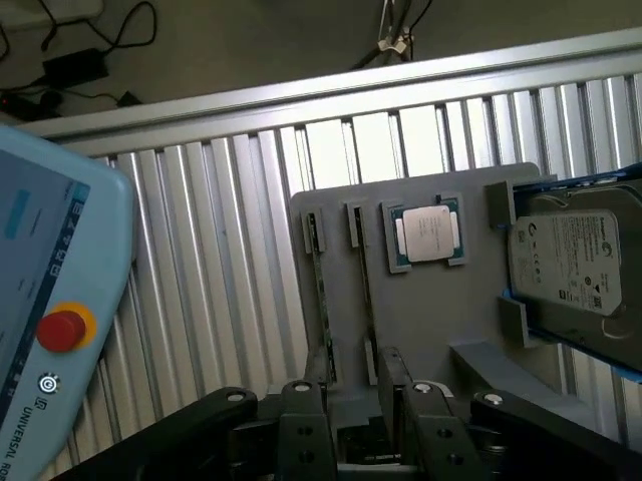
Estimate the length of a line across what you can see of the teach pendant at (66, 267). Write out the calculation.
Physical size ≈ 22.8 cm
Edges: (66, 149), (66, 437)
Apparent size = 437 - 149 = 288 px
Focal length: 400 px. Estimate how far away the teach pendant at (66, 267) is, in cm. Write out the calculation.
Depth = focal length × physical size / apparent size = 400 × 22.8 / 288 = 31.7 cm
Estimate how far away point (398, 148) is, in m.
0.335
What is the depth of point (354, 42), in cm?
115.7
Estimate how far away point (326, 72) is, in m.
1.162
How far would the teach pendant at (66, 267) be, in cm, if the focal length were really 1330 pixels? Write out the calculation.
Depth = focal length × physical size / apparent size = 1330 × 22.8 / 288 = 105.3 cm
